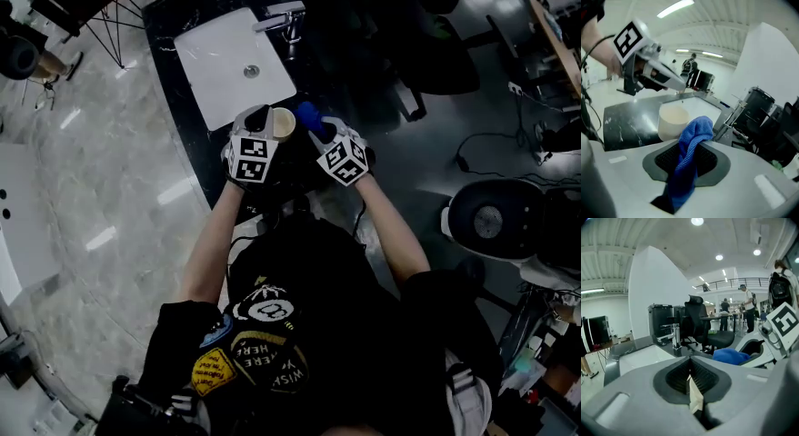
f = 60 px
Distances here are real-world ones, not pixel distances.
Distance from the point at (x=737, y=67) to the point at (x=659, y=102)? Reply in plain English. -> Close to 134.3 centimetres.
Distance from the point at (x=635, y=119) to the point at (x=737, y=93)? Reply in plain English. -> Close to 138.8 centimetres.
Distance from the point at (x=632, y=136) to the point at (x=735, y=129)? Reply in plain English. -> Close to 158.4 centimetres.
Depth of the point at (x=737, y=93) minus depth of the point at (x=632, y=136)? Reply in plain English. -> Estimated 86.1 centimetres.
I'd like the distance from the camera to the point at (x=662, y=102). Reply in plain English. -> It's roughly 36.1 centimetres from the lens.
Check if the point at (x=737, y=67) is closer to camera than the point at (x=659, y=102). (Y/N) -> N
